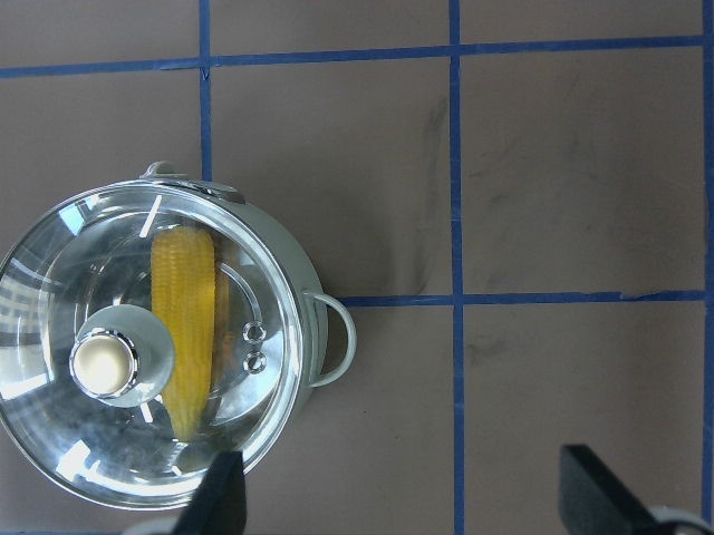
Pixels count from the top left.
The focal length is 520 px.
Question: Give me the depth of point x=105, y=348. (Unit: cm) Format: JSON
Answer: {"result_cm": 32.0}

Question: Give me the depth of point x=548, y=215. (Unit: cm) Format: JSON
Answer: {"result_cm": 49.0}

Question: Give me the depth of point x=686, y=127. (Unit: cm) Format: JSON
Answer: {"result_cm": 48.1}

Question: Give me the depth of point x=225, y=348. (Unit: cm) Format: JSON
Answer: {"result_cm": 43.2}

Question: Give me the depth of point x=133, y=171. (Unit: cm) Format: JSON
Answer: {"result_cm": 50.8}

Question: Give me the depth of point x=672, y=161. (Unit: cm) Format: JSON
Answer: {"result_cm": 48.3}

